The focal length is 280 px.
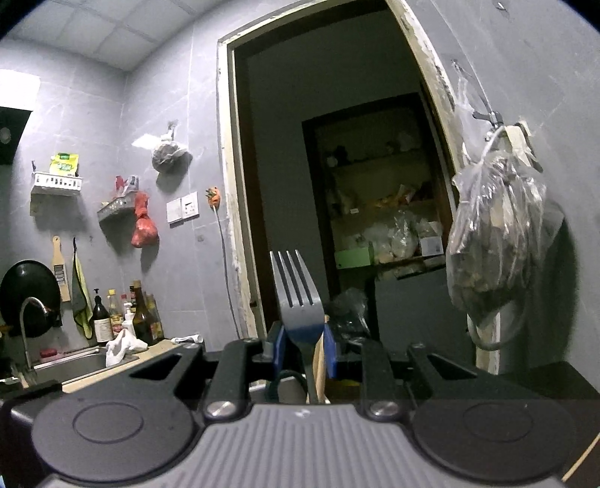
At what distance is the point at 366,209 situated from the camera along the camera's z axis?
1.982 m

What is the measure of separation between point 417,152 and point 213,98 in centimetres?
147.4

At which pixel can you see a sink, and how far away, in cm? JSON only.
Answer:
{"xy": [75, 364], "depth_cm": 77.1}

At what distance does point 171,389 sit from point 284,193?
2099 millimetres

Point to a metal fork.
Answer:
(296, 293)

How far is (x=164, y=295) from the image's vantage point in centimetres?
107.7

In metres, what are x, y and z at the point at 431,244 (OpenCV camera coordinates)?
(0.853, -0.126, 1.755)

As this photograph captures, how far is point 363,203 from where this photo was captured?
2014 millimetres

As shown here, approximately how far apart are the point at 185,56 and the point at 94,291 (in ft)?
4.010

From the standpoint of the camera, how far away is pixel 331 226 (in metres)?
2.094

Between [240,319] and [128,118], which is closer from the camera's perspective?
[240,319]

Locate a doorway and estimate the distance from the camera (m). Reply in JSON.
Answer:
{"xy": [338, 188], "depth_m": 2.065}

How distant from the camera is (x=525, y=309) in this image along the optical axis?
0.517 m

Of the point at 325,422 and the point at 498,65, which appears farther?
the point at 498,65

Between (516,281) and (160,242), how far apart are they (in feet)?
3.911

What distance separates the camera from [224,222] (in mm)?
925

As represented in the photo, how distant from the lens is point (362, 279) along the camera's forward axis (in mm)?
1989

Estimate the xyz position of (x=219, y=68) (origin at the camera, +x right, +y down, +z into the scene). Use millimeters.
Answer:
(-359, -821, 926)

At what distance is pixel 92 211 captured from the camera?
1077mm

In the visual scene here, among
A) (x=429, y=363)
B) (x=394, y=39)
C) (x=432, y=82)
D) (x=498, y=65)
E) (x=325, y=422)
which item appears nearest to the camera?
(x=325, y=422)
